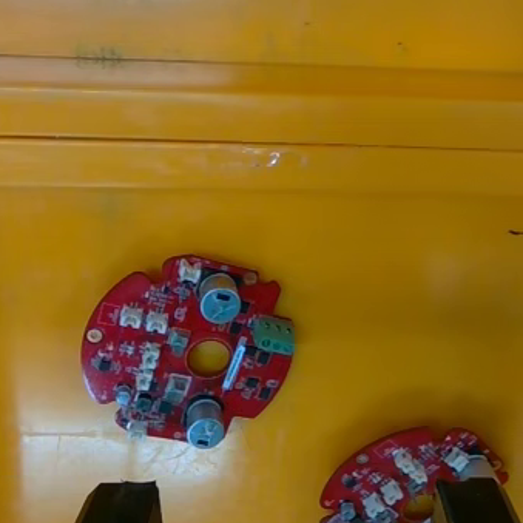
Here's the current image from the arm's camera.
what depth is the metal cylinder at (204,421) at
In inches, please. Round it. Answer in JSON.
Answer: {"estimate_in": 10}
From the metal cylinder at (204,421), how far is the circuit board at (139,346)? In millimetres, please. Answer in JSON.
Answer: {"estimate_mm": 43}
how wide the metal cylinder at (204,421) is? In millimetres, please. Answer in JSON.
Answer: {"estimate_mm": 15}
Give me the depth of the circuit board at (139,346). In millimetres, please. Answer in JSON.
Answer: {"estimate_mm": 259}
